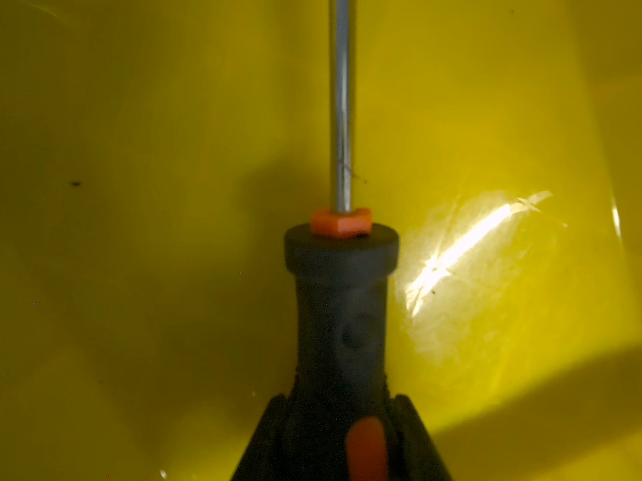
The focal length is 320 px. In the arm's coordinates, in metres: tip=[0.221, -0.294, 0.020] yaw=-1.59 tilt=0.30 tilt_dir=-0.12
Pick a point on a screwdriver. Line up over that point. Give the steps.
Screwdriver: pixel (341, 470)
Spot straight below the gripper: (345, 426)
Gap right in the picture ≈ -0.002 m
Gap up in the picture ≈ 0.010 m (as if seen from straight overhead; perspective puts the point's pixel below the landing spot)
Picture right, in the arm's axes = (cos(yaw), sin(yaw)) = (cos(-1.59), sin(-1.59)) = (-0.019, -1.000)
Picture up, in the arm's axes = (-sin(yaw), cos(yaw)) = (1.000, -0.019)
Move = gap right · picture right + gap up · picture up = -0.002 · (-0.019, -1.000) + 0.010 · (1.000, -0.019) = (0.010, 0.002) m
Target = tip + move = (0.221, -0.294) + (0.010, 0.002) = (0.231, -0.292) m
Distance to move = √(0.010² + 0.002²) = 0.010 m
Lined up to begin with (within 0.02 m)? 0.010 < 0.02, so yes
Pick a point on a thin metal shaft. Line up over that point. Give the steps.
Thin metal shaft: pixel (341, 156)
Spot straight below the gripper: (345, 426)
Gap right in the picture ≈ -0.001 m
Gap up in the picture ≈ 0.071 m
Picture right, in the arm's axes = (cos(yaw), sin(yaw)) = (cos(-1.59), sin(-1.59)) = (-0.019, -1.000)
Picture up, in the arm's axes = (-sin(yaw), cos(yaw)) = (1.000, -0.019)
Move = gap right · picture right + gap up · picture up = -0.001 · (-0.019, -1.000) + 0.071 · (1.000, -0.019) = (0.071, 0.000) m
Target = tip + move = (0.221, -0.294) + (0.071, 0.000) = (0.292, -0.294) m
Distance to move = √(0.071² + 0.000²) = 0.071 m
Lined up to begin with (within 0.02 m)? 0.071 ≥ 0.02, so no
